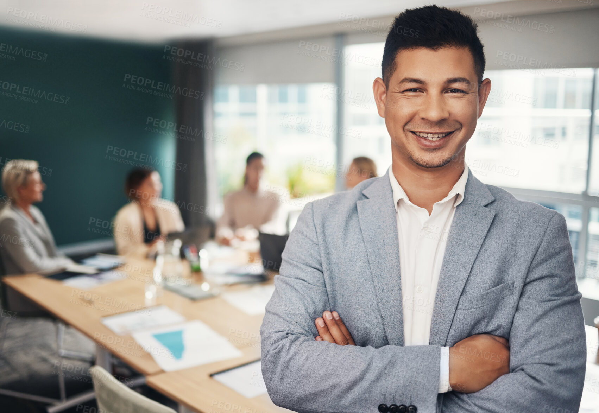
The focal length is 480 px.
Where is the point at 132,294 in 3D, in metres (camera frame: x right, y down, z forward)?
(-1.02, 0.53, 2.93)

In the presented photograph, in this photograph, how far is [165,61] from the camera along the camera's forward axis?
7457mm

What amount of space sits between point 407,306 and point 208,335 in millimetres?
1291

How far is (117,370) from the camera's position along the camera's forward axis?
11.6 ft

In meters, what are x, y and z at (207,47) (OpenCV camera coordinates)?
(-1.35, -2.35, 7.08)

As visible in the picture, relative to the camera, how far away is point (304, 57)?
19.8 feet

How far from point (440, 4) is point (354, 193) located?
146 inches

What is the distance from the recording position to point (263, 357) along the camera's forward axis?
1232 millimetres

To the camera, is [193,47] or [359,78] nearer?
[359,78]

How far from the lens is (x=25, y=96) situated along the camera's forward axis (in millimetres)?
6148

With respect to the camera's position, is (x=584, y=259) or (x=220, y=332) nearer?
(x=220, y=332)

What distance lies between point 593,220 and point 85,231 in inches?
245

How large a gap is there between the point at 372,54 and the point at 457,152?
4624 mm

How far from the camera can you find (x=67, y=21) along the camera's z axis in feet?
18.8

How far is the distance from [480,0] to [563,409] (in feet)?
13.5

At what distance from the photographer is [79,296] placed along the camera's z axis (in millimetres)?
2902

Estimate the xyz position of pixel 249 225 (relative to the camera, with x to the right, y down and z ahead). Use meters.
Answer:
(-0.50, 0.19, 4.82)

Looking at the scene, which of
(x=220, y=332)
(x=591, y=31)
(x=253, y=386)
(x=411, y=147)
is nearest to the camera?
(x=411, y=147)

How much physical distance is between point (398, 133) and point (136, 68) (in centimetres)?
675

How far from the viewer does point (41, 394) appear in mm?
3404

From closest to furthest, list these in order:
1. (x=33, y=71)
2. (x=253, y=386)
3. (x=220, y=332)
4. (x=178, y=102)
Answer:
(x=253, y=386)
(x=220, y=332)
(x=33, y=71)
(x=178, y=102)

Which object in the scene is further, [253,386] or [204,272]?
[204,272]

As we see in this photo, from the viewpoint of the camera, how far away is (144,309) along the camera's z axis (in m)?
2.65
